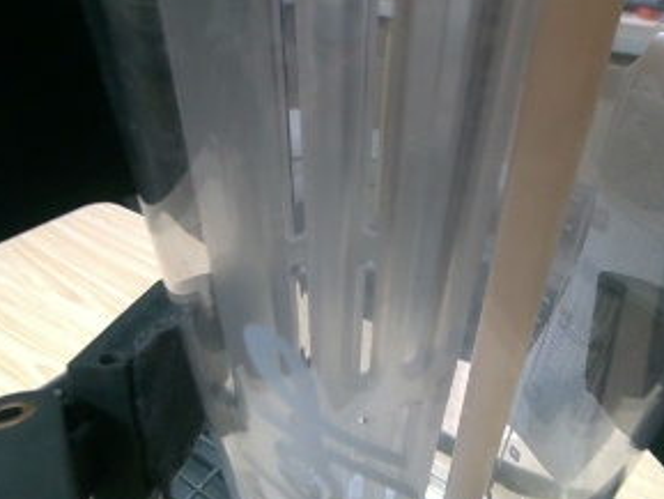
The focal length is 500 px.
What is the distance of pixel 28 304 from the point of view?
0.390 metres

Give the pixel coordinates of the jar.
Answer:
(357, 247)

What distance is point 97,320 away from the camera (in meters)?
0.376

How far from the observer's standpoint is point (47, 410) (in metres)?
0.062

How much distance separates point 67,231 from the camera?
0.472m

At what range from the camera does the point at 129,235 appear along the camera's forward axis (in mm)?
468

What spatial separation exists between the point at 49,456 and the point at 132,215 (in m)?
0.476

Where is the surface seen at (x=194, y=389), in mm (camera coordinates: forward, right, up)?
(84, -23, -23)

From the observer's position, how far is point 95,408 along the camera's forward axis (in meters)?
0.066

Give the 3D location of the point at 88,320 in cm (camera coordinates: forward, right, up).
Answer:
(37.6, -17.8, -5.2)

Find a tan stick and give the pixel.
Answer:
(529, 247)

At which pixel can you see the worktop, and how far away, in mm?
(3,327), 370 mm

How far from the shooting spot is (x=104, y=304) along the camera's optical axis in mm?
390

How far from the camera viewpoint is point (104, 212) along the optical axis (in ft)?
1.640

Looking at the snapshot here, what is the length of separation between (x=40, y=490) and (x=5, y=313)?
395 millimetres
